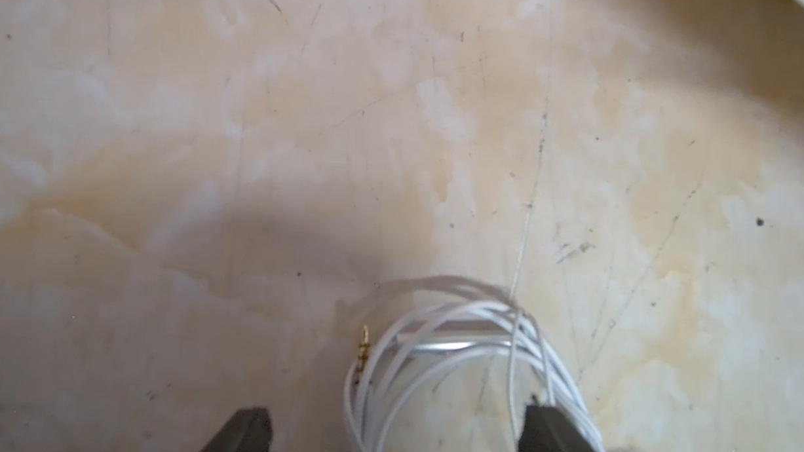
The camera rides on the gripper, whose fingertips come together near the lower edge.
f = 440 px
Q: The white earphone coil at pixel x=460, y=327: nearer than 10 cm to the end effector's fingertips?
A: Yes.
